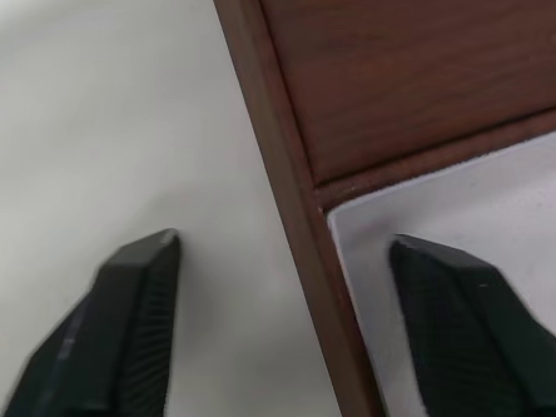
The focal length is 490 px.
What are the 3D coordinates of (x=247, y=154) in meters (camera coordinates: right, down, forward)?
(-0.007, -0.012, 0.109)

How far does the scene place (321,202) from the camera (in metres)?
0.081

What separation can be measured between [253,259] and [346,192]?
35 millimetres

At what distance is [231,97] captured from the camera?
109mm

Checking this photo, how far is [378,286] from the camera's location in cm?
10.8

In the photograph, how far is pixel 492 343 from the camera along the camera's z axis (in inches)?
2.76

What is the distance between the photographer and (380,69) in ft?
0.271

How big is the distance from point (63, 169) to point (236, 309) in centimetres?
4.8

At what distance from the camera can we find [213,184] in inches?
4.26

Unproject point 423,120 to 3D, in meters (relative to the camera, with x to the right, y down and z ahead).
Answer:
(0.025, -0.015, 0.084)

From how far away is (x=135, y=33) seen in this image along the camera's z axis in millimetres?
105

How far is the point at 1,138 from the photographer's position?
0.101 m

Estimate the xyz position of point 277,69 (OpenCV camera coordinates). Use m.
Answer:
(0.000, -0.023, 0.081)

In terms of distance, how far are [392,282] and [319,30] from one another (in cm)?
5.6

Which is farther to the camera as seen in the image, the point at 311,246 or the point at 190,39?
the point at 190,39

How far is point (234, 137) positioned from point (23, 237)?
0.166ft

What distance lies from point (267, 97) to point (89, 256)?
5.3 cm

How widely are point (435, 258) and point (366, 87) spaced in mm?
33

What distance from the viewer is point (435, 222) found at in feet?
0.364

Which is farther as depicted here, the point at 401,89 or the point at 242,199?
the point at 242,199
